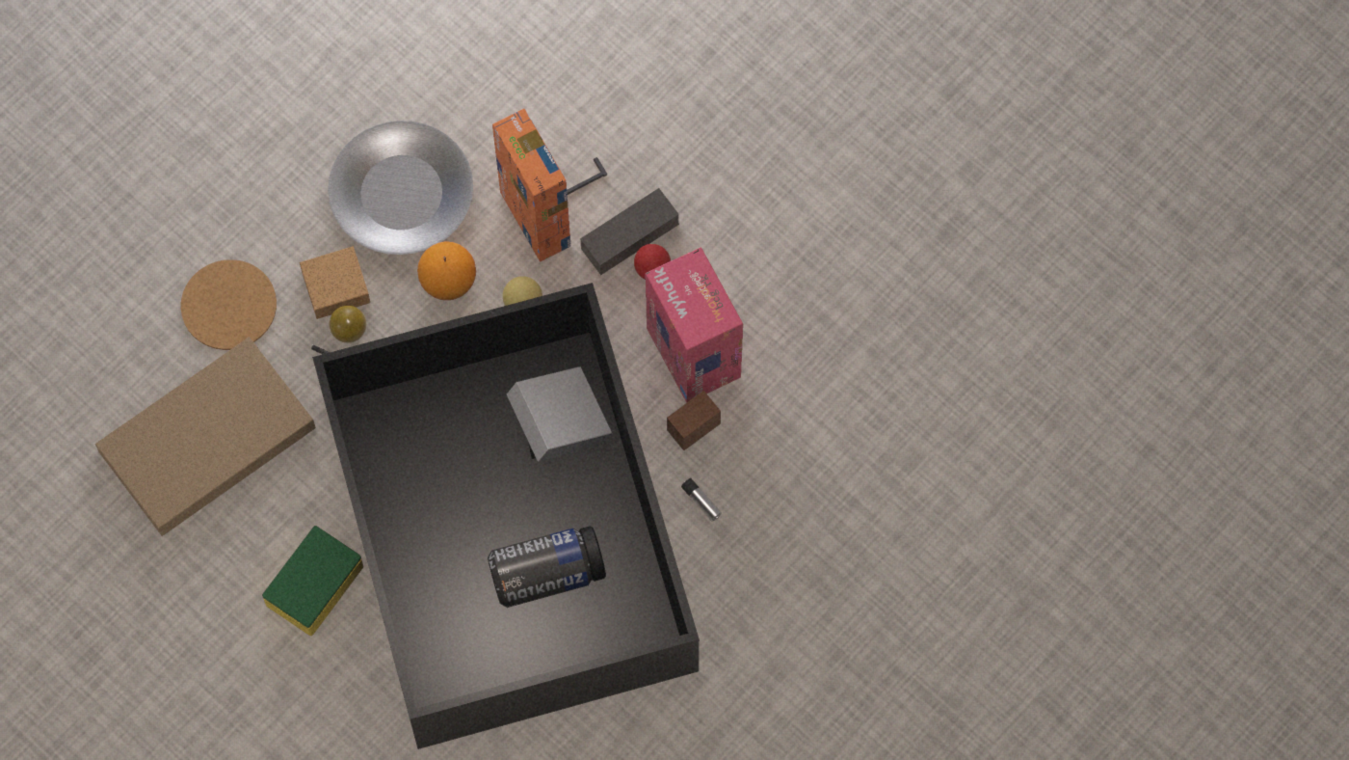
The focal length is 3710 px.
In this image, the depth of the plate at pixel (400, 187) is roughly 13.2 ft.
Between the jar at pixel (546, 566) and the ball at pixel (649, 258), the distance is 1.2 ft.
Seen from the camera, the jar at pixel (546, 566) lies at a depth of 12.5 ft.
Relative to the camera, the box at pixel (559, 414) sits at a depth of 12.7 ft.
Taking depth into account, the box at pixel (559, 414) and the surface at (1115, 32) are 2.5 ft apart.
